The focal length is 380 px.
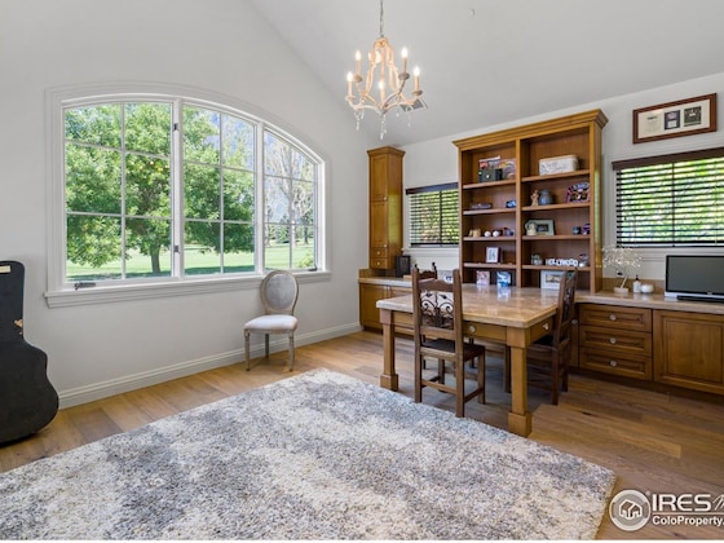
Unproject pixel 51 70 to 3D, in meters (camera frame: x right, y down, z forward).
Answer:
(-2.29, -1.47, 2.77)

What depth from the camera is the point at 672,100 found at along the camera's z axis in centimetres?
349

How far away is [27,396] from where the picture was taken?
7.77ft

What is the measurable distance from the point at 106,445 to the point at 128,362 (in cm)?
108

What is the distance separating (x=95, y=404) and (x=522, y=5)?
15.5ft

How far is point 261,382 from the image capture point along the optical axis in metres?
3.39

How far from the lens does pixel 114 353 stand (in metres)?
3.11

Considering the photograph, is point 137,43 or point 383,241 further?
point 383,241

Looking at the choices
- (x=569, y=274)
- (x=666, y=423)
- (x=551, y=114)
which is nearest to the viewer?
(x=666, y=423)

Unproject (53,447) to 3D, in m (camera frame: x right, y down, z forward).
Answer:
(-1.90, 1.09, 2.27)

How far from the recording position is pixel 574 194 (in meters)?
3.86

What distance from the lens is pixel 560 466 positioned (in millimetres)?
2034

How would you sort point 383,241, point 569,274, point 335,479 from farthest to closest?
point 383,241, point 569,274, point 335,479

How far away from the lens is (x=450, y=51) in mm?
3818

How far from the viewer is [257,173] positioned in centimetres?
420

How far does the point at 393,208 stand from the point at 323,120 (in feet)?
4.80

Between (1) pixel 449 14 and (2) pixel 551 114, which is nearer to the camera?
(1) pixel 449 14

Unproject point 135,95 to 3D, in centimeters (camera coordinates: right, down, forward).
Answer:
(-194, -151, 324)

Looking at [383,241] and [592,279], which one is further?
[383,241]

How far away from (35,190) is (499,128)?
4.52 metres

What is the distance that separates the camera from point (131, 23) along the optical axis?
10.4ft

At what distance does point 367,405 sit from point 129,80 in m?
3.30

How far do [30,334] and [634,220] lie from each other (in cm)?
520
